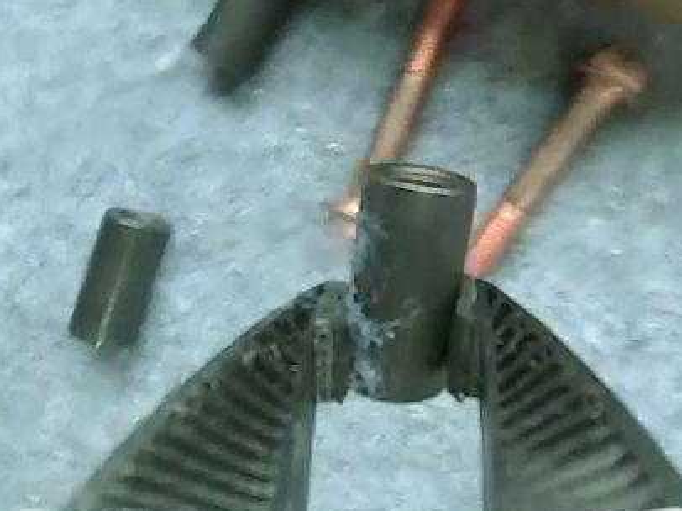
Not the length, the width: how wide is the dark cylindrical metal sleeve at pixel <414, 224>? approximately 0.6 inches
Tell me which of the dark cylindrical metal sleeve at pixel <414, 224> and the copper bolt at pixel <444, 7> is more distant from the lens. the copper bolt
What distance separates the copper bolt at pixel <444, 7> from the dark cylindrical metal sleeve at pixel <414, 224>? approximately 4.1 inches
